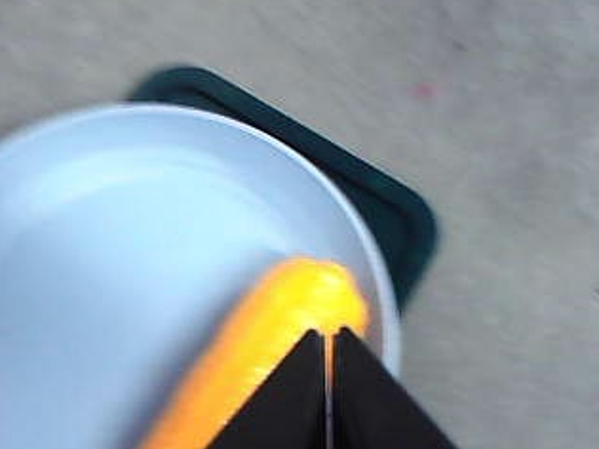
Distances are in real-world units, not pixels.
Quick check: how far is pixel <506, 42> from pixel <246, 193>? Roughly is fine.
about 18 cm
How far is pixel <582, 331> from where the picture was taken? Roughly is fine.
about 40 cm
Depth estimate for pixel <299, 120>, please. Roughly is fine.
about 44 cm
